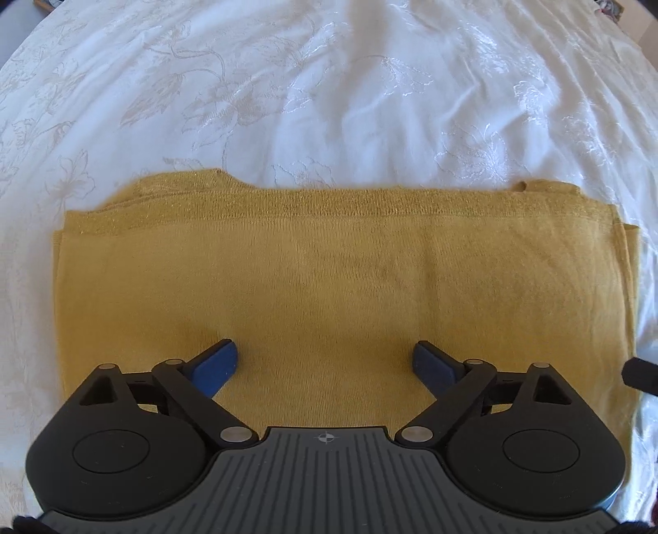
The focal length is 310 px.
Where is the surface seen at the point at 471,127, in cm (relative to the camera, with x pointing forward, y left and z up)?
(17.6, -10.0, 10.0)

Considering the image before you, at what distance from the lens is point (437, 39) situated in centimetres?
19.7

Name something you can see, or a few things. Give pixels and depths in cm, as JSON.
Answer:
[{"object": "white bedspread", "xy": [329, 82], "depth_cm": 18.3}, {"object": "yellow knit garment", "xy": [345, 287], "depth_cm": 14.8}]

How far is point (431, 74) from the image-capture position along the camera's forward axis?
18.5 cm

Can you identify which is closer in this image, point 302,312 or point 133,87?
point 302,312

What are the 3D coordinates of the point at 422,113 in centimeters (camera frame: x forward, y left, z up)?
(17.7, -6.5, 10.6)

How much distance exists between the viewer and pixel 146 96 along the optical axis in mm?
181

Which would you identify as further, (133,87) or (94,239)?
(133,87)

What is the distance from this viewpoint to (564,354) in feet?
0.44

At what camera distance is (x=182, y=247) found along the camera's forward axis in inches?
5.89

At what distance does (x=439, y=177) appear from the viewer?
0.551ft

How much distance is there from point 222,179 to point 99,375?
122 millimetres

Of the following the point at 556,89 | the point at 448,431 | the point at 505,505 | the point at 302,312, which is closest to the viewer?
the point at 505,505

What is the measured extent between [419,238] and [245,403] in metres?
0.12

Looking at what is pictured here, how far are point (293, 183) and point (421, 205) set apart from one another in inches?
2.84

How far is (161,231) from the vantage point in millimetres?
151

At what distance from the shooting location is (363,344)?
5.55 inches

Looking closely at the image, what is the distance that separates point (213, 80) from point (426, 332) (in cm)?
22.2
